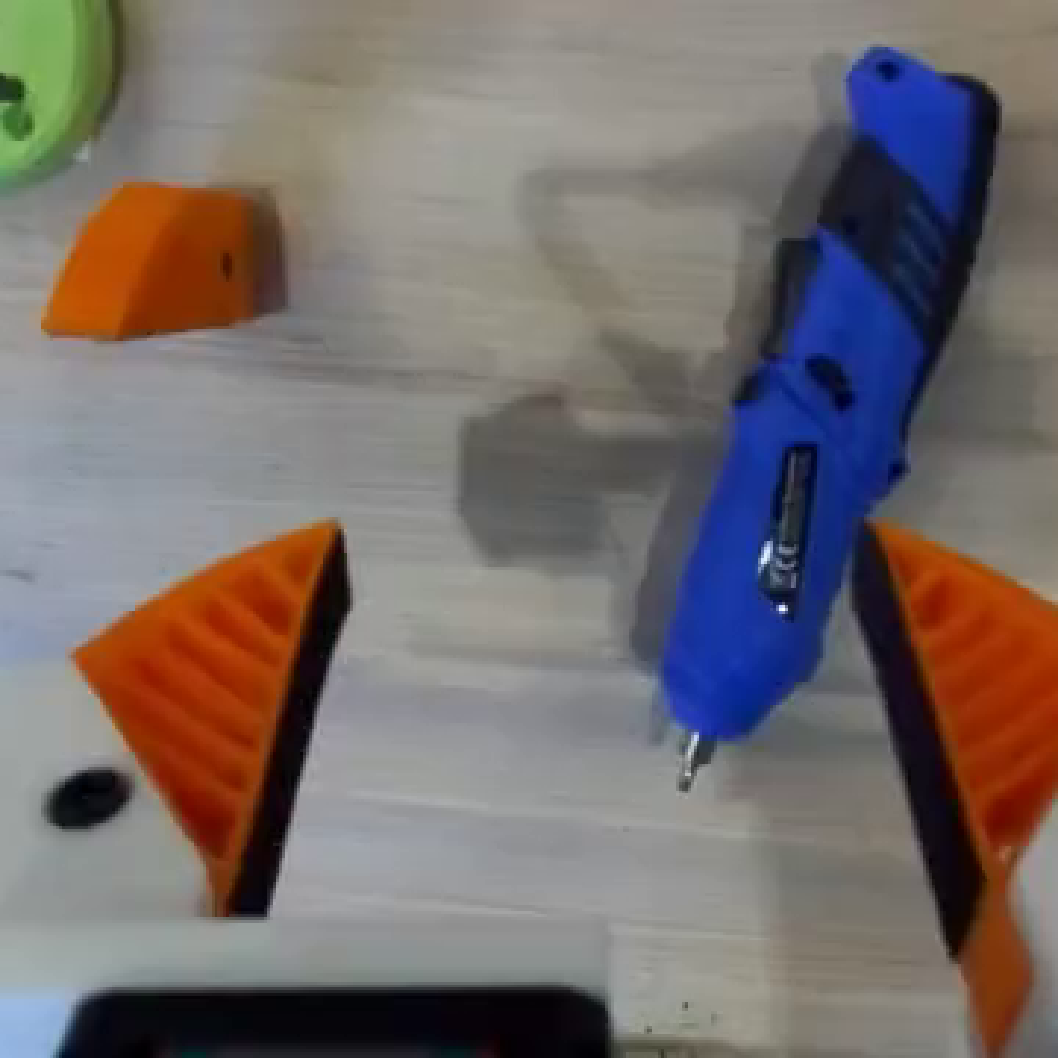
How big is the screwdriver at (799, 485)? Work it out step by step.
Actual size ≈ 19.9 cm
Edge pixels: (716, 740), (937, 70)
Size in pixels = sqrt((937 - 716)^2 + (740 - 70)^2) = 706 px
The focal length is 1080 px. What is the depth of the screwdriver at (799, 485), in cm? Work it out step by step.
Distance = focal length * actual size / size in pixels = 1080 * 19.9 / 706 = 30.4 cm
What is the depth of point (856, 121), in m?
0.299
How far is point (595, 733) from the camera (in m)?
0.370
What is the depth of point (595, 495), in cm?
35.1
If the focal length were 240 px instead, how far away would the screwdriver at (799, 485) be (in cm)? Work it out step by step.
Distance = focal length * actual size / size in pixels = 240 * 19.9 / 706 = 6.8 cm
